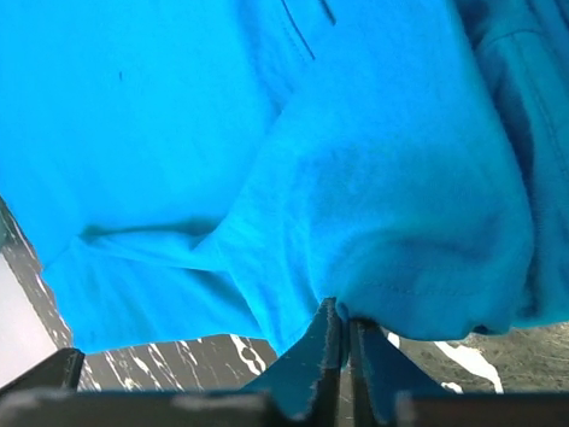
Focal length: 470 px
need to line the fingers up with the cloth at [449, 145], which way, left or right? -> right
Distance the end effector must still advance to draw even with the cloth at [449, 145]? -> 3.5 centimetres
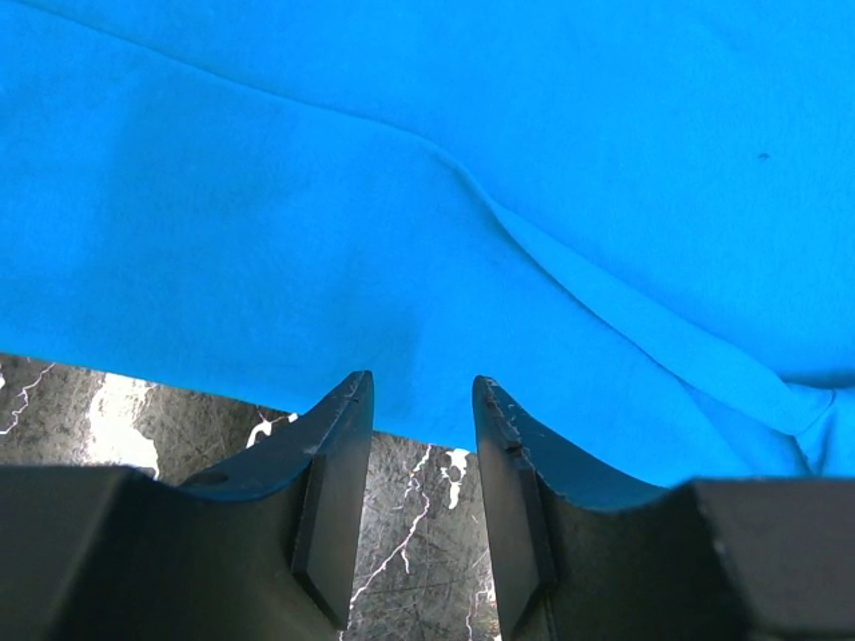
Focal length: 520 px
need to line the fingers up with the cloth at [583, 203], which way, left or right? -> right
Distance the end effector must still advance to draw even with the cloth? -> 10.6 centimetres
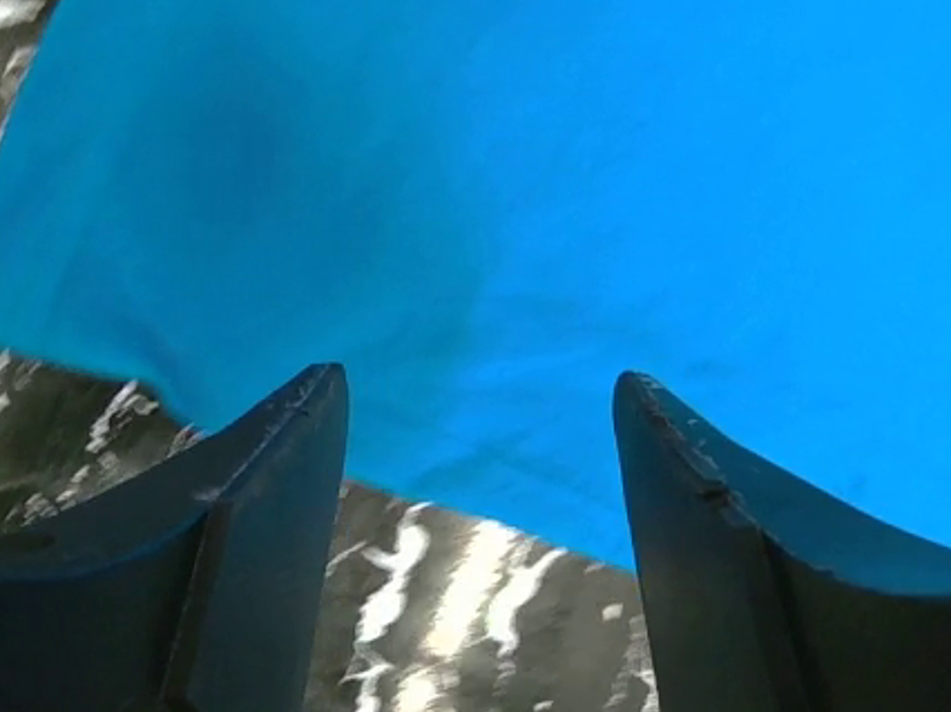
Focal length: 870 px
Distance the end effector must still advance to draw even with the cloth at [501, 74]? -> 7.9 centimetres
